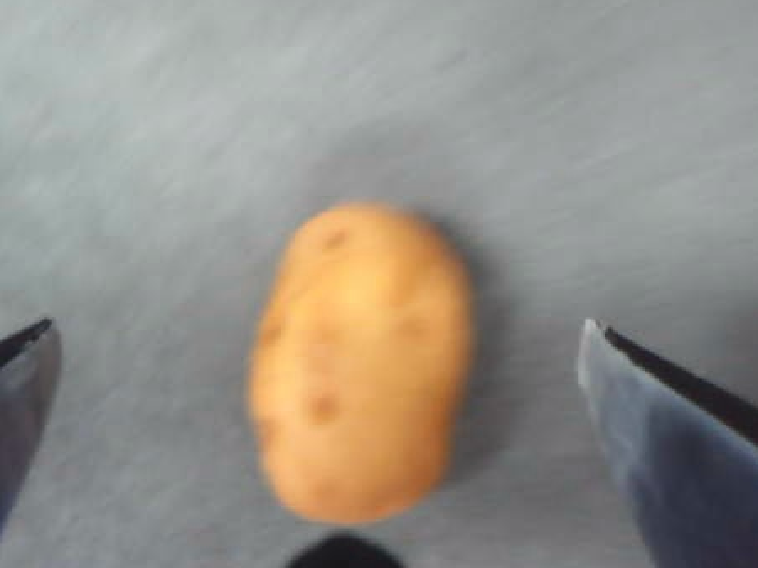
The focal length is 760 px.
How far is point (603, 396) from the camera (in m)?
0.126
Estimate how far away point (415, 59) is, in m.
0.288
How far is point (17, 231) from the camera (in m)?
0.295
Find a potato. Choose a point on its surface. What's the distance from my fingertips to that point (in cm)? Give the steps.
Where the fingertips would meet: at (334, 339), depth ≈ 13.4 cm
Potato: at (364, 363), depth ≈ 20.1 cm
Ahead = object depth − fingertip depth = 20.1 − 13.4 = 6.7 cm
Right of the fingertips ≈ 0.8 cm
Down from the fingertips ≈ 1.9 cm
Total distance = √(ahead² + right² + down²) = √(6.7² + 0.8² + 1.9²) = 7.0 cm
